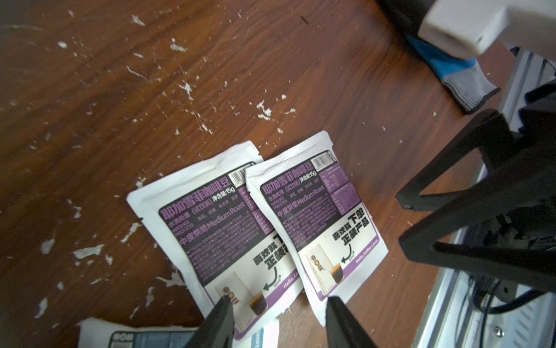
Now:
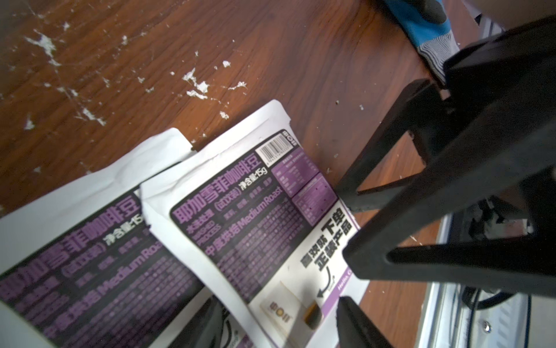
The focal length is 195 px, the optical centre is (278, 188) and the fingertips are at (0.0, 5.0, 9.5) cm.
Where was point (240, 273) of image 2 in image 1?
[295, 231]
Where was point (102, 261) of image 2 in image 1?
[210, 209]
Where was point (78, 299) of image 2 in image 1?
[197, 227]
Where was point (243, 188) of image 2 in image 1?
[302, 181]
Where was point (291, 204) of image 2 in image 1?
[329, 198]
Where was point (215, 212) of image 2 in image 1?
[285, 191]
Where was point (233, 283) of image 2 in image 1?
[291, 236]
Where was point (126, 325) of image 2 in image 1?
[218, 250]
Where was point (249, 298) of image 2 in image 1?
[299, 248]
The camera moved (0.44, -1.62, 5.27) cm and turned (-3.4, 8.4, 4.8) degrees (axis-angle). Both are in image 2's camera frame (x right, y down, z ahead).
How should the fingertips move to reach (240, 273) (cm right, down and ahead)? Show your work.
Same point in image 1: (295, 231)
Lens distortion: small
With the camera's turn undone = (295, 231) rotated by (3.4, -8.4, -4.8) degrees = (269, 219)
Shift in y = 219 - 273 = -54 px
Pixels from centre = 219 - 188 = 31 px
Depth = (focal length * move down - pixels from centre * move ahead) / shift = (195 * (-1.62) - 31 * 5.27) / (-54) = (-315.9 - 163.37) / (-54) = -479.27 / (-54) = 8.9 cm
Right of the camera: about -1.7 cm
Down from the camera: about 3.6 cm
Offset = (right, down, depth) - fingertips = (-1.7, 3.6, 8.9) - (0.0, 5.0, 9.5) = (-1.7, -1.4, -0.6) cm
If I closed now, would that point be between the fingertips? maybe
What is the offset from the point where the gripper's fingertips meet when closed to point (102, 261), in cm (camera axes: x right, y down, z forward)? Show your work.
Same point in image 1: (210, 209)
Lens distortion: small
With the camera's turn undone = (210, 209) rotated by (3.4, -8.4, -4.8) degrees = (178, 206)
Shift in x = 178 - 102 = 76 px
Pixels from centre = 178 - 278 = -100 px
Depth = (focal length * move right - pixels from centre * move ahead) / shift = (195 * 0.44 - (-100) * 5.27) / 76 = (85.8 - (-527)) / 76 = 612.8 / 76 = 8.1 cm
Right of the camera: about -7.3 cm
Down from the camera: about 2.8 cm
Offset = (right, down, depth) - fingertips = (-7.3, 2.8, 8.1) - (0.0, 5.0, 9.5) = (-7.3, -2.2, -1.4) cm
If I closed now, would that point be between the fingertips? no
